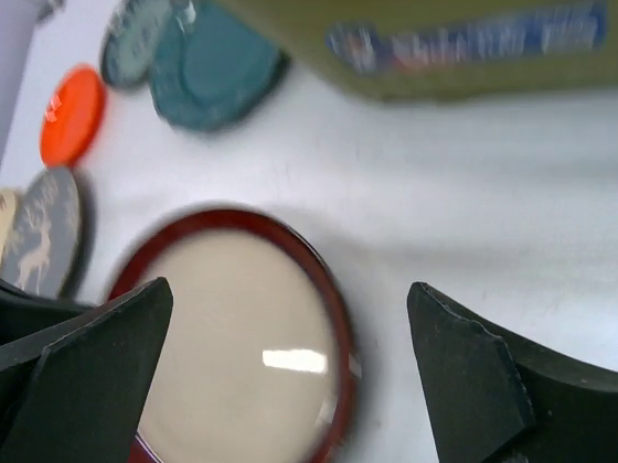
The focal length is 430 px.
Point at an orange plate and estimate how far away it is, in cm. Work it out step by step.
Location: (75, 109)
Opposite edges: (52, 167), (92, 69)
Span in the image = √((92 − 52)² + (167 − 69)²) = 106 px
Actual span ≈ 14.5 cm
Depth = focal length × actual span ÷ span in the image = 430 × 14.5 ÷ 106 = 58.8 cm
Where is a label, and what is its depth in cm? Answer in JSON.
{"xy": [569, 27], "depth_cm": 16.3}
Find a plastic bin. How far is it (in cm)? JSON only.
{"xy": [396, 32], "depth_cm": 19.1}
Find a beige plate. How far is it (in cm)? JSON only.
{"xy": [1, 208], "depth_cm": 69.9}
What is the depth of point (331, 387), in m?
0.254
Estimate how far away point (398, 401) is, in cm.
25.6
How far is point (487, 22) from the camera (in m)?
0.170
